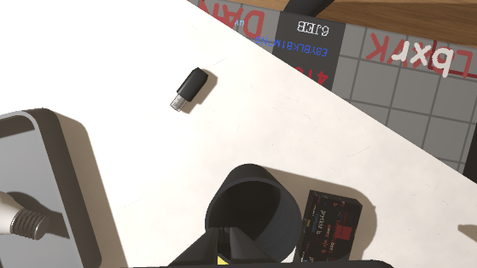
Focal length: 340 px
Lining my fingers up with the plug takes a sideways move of 3.4 cm to the left.
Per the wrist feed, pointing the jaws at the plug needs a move up.
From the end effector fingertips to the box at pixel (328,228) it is 23.3 cm.
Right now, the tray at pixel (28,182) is 30.7 cm from the gripper tips.
